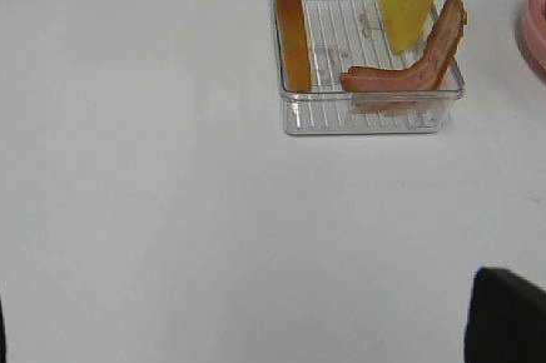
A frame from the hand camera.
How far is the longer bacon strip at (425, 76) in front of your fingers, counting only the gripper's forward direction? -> about 37.8cm
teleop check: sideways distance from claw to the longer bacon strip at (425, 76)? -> right 15.7cm
